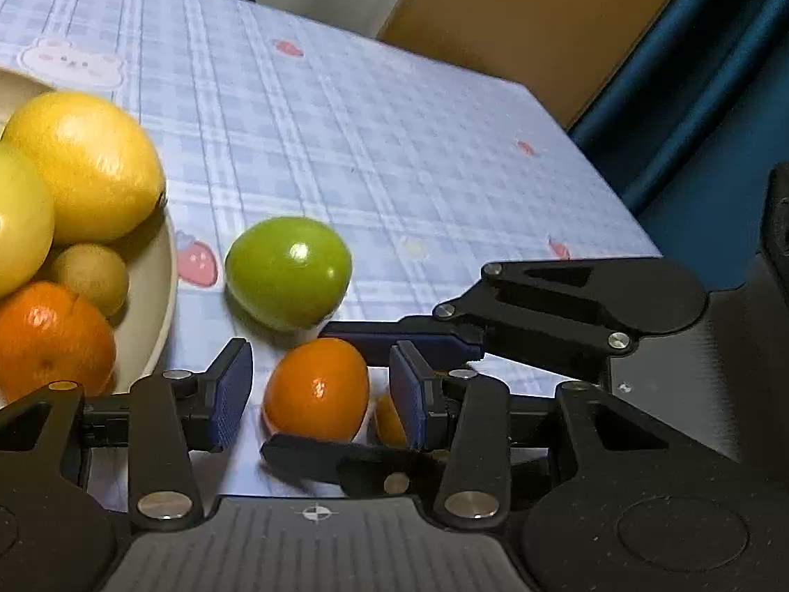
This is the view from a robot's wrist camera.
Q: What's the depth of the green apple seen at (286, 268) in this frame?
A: Maybe 181 millimetres.
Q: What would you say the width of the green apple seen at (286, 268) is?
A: The green apple seen at (286, 268): about 43 millimetres.
